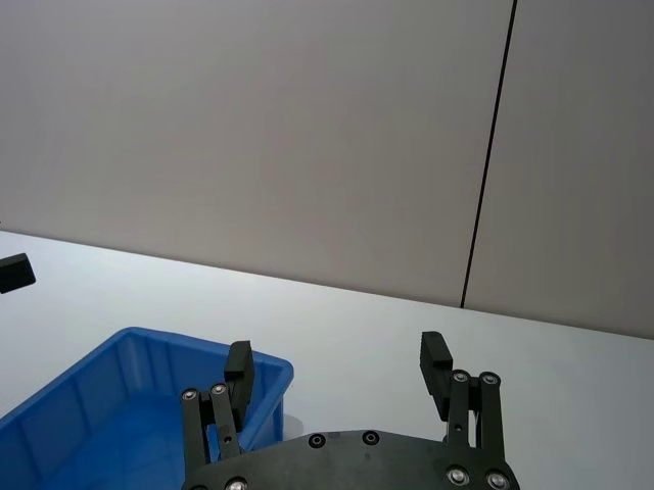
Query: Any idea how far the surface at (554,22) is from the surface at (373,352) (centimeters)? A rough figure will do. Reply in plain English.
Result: Somewhere around 40 centimetres.
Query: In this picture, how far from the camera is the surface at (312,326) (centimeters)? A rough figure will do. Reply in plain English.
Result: Roughly 52 centimetres.
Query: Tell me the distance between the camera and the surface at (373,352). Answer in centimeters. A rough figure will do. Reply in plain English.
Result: Close to 47 centimetres.
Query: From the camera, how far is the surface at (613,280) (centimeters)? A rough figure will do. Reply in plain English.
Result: The depth is 48 centimetres.
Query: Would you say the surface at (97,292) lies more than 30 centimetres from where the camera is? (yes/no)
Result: yes
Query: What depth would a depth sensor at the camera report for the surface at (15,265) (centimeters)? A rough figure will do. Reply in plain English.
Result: About 23 centimetres from the camera.
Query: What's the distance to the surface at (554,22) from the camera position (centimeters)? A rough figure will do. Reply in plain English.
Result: Estimated at 41 centimetres.
